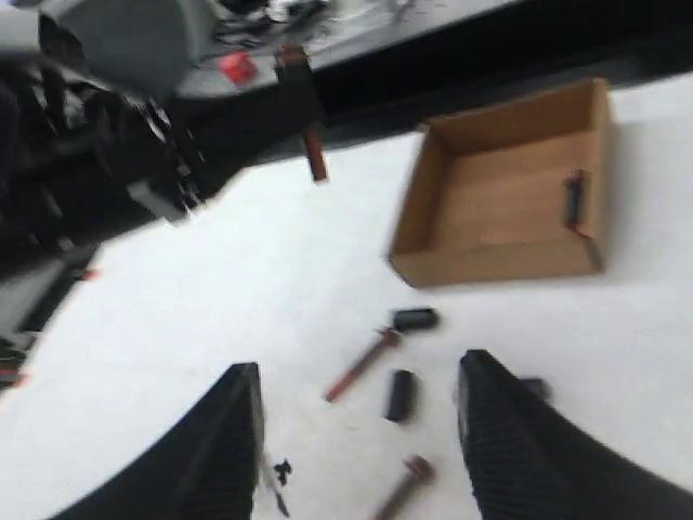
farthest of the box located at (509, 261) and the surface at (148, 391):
the surface at (148, 391)
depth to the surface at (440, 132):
0.493 meters
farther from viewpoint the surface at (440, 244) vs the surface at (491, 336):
the surface at (440, 244)
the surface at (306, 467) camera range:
0.387 meters
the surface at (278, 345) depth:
0.477 meters
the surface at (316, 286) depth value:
0.498 meters
